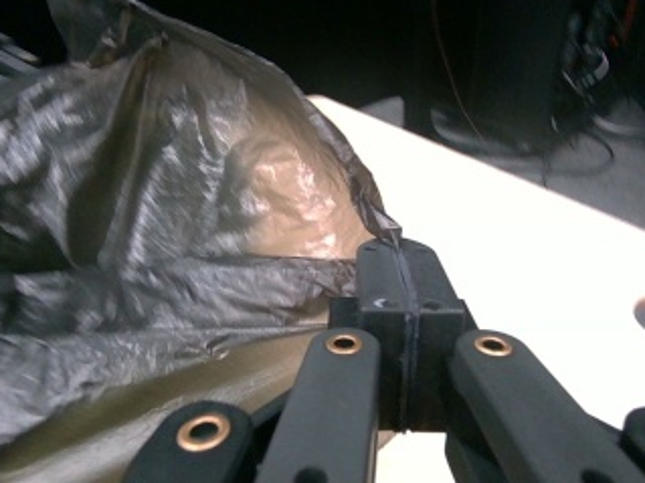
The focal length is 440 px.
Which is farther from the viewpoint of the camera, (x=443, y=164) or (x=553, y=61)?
(x=553, y=61)

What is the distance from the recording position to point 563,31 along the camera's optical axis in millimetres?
1272

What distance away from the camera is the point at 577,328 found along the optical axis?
0.311 meters

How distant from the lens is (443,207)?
43.3 centimetres

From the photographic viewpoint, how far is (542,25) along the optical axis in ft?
4.223

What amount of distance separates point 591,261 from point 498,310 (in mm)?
98

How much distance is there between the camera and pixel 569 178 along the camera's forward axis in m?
1.442

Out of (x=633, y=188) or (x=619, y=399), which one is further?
(x=633, y=188)

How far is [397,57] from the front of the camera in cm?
157.1

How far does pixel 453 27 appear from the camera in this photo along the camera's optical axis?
1422 millimetres

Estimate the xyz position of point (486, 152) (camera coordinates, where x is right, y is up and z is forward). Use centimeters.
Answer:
(61.6, 33.4, 161.4)

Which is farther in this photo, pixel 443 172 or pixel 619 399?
pixel 443 172

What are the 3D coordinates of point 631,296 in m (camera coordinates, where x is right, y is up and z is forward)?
(0.238, -0.042, 0.323)

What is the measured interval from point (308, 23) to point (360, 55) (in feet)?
0.773

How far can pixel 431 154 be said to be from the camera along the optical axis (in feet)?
1.654

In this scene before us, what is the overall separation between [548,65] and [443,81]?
352 millimetres

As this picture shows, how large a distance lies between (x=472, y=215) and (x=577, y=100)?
57.78 inches

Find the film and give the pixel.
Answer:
[122,231]
